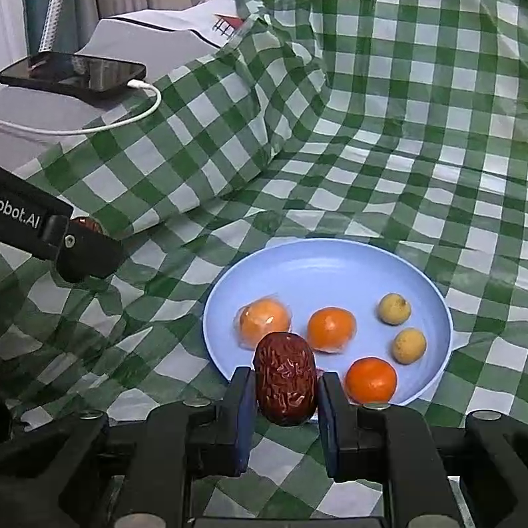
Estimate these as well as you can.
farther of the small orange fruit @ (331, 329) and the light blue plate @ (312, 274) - The light blue plate
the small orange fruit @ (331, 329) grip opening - 3.8 centimetres
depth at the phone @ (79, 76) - 44.5 centimetres
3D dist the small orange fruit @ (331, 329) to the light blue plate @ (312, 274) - 8.7 centimetres
